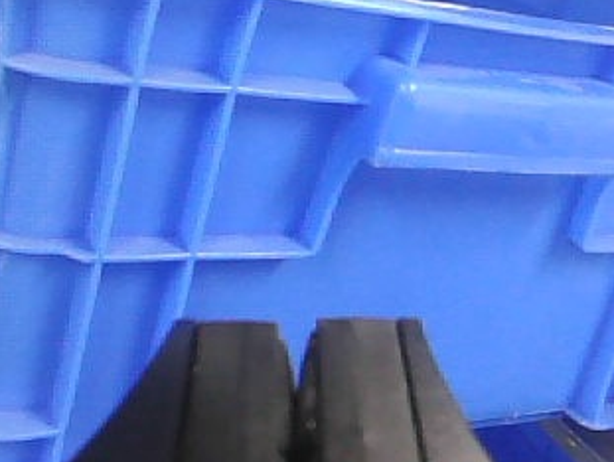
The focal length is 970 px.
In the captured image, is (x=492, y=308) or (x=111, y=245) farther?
(x=492, y=308)

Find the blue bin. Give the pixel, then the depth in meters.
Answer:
(263, 131), 0.269 meters

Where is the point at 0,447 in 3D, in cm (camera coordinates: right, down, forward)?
(-8.6, 6.0, 27.9)

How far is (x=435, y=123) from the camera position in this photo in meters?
0.277

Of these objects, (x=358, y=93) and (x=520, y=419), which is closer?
(x=358, y=93)

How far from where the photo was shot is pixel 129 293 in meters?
0.274

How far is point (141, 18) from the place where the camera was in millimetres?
235

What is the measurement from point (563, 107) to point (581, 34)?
0.92 inches

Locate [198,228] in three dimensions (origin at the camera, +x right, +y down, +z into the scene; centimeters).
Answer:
(-3.0, -0.1, 27.0)

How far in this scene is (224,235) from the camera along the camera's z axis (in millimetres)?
283

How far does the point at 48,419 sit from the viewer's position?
280 millimetres

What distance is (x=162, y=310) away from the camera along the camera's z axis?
0.282 m

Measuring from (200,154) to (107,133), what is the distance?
0.027 meters

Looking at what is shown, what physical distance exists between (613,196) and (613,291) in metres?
0.045

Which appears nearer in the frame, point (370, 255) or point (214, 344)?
point (214, 344)

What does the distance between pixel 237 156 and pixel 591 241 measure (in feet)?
0.495

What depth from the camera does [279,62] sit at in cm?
26.2

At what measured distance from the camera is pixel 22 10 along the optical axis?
0.731 feet
